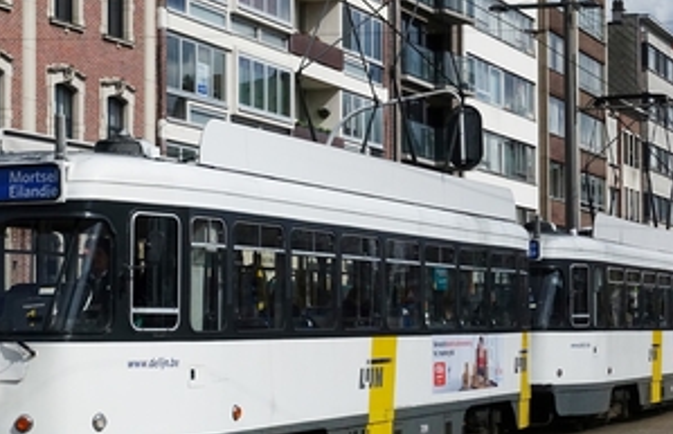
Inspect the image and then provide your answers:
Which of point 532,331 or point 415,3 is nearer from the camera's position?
point 532,331

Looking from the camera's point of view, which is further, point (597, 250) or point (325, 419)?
point (597, 250)

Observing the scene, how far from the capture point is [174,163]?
50.0 ft

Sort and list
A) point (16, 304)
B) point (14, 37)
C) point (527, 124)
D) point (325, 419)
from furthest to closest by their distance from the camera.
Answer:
point (527, 124), point (14, 37), point (325, 419), point (16, 304)

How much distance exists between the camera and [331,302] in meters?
18.0

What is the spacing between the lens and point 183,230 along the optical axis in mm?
15127

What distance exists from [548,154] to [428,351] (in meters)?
54.5

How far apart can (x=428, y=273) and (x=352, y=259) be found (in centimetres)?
230

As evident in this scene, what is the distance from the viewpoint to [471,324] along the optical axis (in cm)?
2208

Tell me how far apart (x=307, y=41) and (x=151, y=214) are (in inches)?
1501

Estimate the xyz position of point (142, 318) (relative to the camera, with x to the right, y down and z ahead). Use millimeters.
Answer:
(-1500, 785, 14678)

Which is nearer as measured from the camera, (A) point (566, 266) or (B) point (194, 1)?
(A) point (566, 266)

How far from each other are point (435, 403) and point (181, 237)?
6531 millimetres

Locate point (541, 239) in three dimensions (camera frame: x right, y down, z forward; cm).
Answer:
(295, 32, 2713)

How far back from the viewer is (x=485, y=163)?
6607cm

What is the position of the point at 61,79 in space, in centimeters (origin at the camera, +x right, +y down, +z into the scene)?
(-604, -302, 4157)

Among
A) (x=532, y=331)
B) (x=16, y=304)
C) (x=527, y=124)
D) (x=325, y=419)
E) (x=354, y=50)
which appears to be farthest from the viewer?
(x=527, y=124)

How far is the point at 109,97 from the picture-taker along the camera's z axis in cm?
4334

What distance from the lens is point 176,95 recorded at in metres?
45.9

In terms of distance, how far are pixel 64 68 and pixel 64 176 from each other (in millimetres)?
27780

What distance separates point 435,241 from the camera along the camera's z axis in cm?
2082

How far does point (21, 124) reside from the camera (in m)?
40.1

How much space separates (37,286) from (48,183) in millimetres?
790
